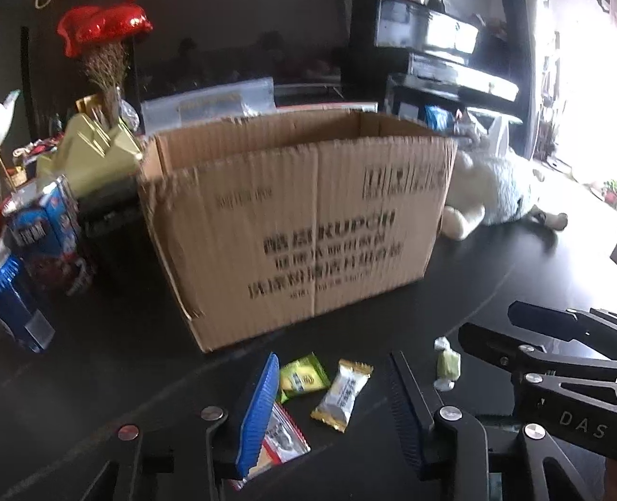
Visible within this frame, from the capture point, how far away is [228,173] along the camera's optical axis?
0.149 m

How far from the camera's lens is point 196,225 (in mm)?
158

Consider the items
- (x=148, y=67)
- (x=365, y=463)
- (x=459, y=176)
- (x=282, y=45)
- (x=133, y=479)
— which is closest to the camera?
(x=133, y=479)

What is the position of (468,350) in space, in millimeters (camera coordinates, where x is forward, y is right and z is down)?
(136, 87, 53)

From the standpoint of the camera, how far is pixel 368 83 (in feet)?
4.856

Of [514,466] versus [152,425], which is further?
[152,425]

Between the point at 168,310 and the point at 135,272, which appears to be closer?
the point at 168,310

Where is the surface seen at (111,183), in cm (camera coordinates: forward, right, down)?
(32.6, -26.7, -9.8)

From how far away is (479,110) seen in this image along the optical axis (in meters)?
1.399

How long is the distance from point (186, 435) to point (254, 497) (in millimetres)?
128

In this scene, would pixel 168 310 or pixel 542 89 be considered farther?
pixel 542 89

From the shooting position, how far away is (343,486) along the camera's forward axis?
0.462ft

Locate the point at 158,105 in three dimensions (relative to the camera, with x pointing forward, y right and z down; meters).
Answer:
(0.347, -0.218, -0.215)

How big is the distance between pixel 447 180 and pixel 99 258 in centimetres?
37.9

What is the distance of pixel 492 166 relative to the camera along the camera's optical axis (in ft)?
1.164

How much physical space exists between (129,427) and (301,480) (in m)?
0.136

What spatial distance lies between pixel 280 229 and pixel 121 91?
4.933ft

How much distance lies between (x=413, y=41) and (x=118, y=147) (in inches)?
71.04

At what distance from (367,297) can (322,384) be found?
104 mm

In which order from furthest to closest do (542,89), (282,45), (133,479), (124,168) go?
(542,89), (282,45), (124,168), (133,479)

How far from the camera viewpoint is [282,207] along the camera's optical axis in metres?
0.175

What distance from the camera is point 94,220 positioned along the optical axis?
0.277 meters

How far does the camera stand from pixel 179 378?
0.205 meters
